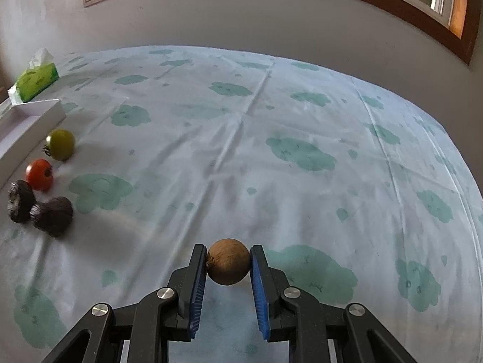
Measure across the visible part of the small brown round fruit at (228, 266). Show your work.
True size ≈ 2.5 cm
Endpoints: (228, 238), (228, 285)
Size in the image = 285 - 238 = 47 px
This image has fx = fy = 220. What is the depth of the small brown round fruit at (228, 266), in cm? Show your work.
Depth = focal length × true size / size in the image = 220 × 2.5 / 47 = 11.7 cm
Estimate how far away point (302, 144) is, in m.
0.210
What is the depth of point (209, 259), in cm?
11.0
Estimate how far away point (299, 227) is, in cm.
15.1
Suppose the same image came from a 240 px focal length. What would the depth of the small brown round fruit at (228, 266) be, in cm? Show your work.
Depth = focal length × true size / size in the image = 240 × 2.5 / 47 = 12.8 cm
